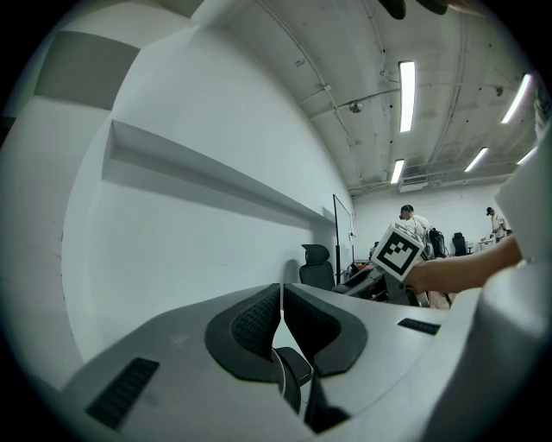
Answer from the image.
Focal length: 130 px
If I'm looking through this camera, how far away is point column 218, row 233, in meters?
Approximately 0.598 m

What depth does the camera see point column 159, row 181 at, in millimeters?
Approximately 403 mm

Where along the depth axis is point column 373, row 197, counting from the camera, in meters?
Approximately 3.875 m

